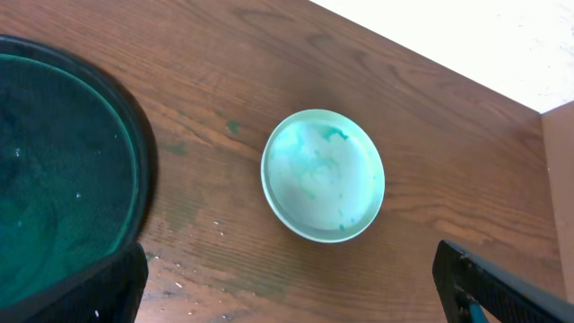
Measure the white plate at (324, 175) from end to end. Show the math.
Actual size ≈ 18.9 cm
Edge pixels: (322, 109), (322, 242)
Size in pixels = 242 − 109 = 133 px
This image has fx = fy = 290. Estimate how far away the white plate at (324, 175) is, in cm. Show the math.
Distance = focal length × actual size ÷ size in pixels = 290 × 18.9 ÷ 133 = 41.2 cm
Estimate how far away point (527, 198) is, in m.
0.543
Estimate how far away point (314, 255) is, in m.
0.388
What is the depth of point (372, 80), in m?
0.527
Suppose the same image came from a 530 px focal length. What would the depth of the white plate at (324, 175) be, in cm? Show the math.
Distance = focal length × actual size ÷ size in pixels = 530 × 18.9 ÷ 133 = 75.3 cm
